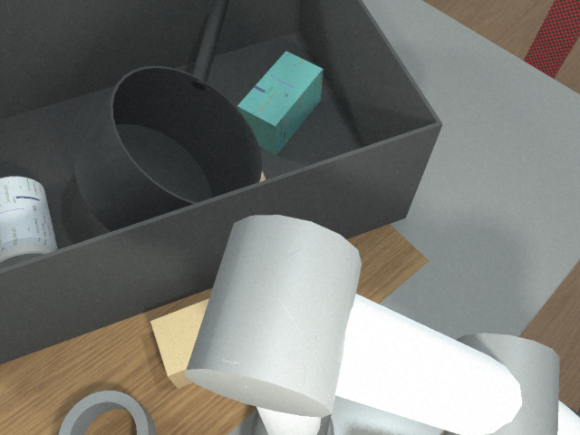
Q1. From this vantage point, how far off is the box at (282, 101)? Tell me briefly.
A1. Close to 82.5cm.

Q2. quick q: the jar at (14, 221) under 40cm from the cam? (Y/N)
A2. N

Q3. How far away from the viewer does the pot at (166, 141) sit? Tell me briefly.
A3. Looks like 79.2cm.

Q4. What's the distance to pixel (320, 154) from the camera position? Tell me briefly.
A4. The camera is 87.1cm from pixel (320, 154).

